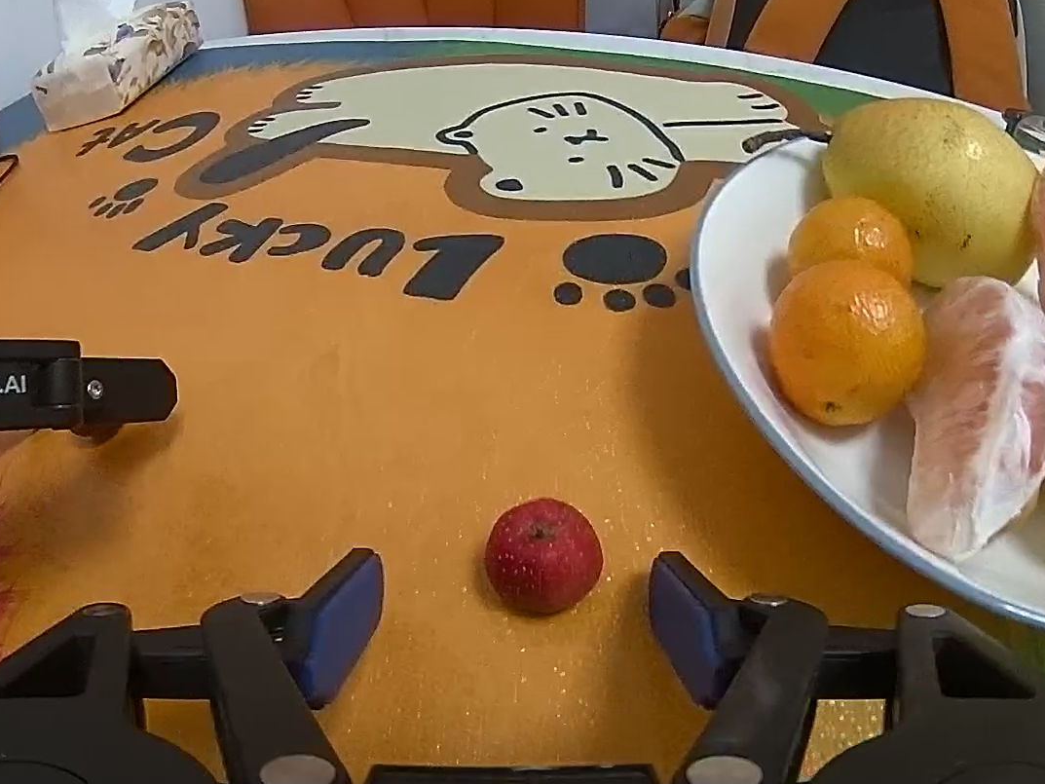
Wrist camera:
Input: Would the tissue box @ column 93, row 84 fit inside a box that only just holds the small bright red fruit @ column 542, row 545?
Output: No
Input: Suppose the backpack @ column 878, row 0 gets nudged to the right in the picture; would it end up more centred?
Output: No
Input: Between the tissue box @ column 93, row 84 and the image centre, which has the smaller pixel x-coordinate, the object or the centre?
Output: The object
